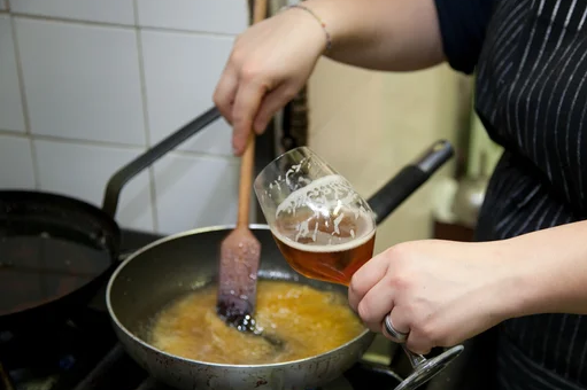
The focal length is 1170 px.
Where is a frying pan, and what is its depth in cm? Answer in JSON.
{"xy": [200, 268], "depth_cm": 114.7}
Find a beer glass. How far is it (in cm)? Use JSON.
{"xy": [327, 234], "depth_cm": 89.3}
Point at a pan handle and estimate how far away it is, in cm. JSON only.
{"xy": [153, 157], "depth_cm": 111.3}
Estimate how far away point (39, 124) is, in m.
1.269
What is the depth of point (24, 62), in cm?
123.9
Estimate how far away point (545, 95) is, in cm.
99.3
